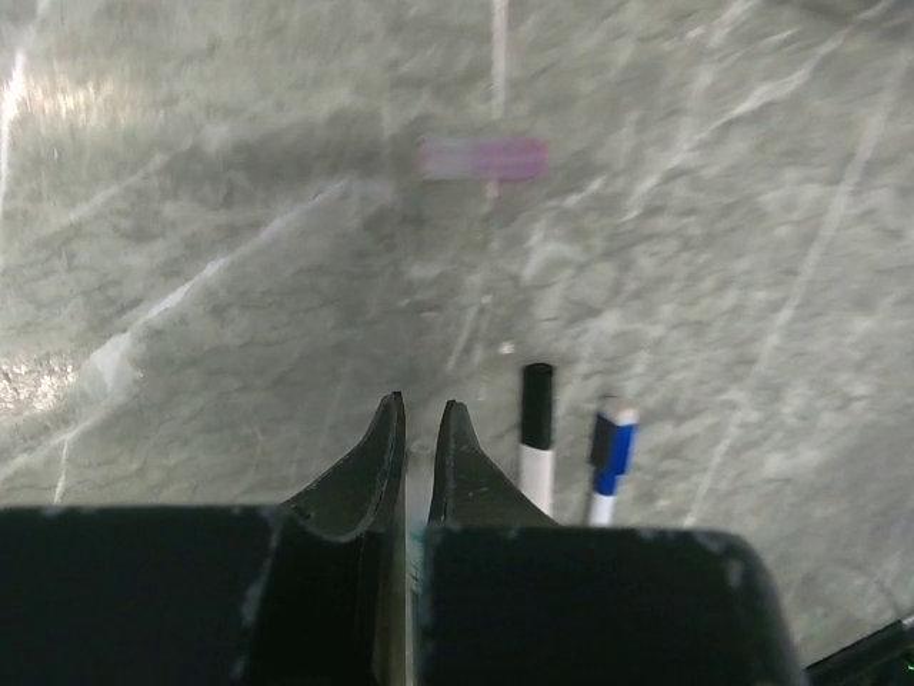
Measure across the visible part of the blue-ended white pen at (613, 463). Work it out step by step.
True size ≈ 1.5 cm
Edge pixels: (590, 459), (627, 466)
Size in the image = √((627 - 590)² + (466 - 459)²) = 38 px
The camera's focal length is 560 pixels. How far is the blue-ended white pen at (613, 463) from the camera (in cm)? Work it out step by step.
Depth = focal length × true size / size in the image = 560 × 1.5 / 38 = 22.1 cm
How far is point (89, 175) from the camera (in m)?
0.13
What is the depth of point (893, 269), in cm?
28.8
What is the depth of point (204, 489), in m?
0.17
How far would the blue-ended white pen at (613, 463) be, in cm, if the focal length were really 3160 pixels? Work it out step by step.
Depth = focal length × true size / size in the image = 3160 × 1.5 / 38 = 124.7 cm
